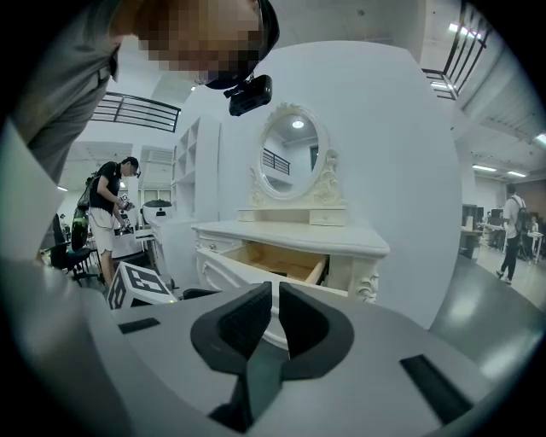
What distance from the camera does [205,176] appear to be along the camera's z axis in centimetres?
117.4

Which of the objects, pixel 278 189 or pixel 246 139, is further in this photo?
pixel 246 139

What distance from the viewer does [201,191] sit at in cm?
115.5

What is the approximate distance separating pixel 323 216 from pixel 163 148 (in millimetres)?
3783

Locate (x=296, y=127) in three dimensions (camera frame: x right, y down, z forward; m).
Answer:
(0.151, -0.632, 0.776)

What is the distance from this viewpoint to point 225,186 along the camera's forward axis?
4.018ft

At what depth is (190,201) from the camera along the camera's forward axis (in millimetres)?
1633

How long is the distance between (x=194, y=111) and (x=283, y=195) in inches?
100.46

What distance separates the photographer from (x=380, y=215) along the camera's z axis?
0.548 m

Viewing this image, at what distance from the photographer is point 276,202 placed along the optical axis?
33.81 inches

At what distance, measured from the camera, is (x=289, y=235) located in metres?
0.394

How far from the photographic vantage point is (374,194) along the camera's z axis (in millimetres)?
562

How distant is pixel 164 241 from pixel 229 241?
2.541ft

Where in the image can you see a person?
[107,214]

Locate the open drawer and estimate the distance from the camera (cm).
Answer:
(281,260), 50.3 cm

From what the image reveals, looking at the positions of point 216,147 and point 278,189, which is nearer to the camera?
point 278,189

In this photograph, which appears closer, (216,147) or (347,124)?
(347,124)

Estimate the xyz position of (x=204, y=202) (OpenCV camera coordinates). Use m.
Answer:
(-0.695, -0.164, 1.183)

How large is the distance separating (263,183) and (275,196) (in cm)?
15.4
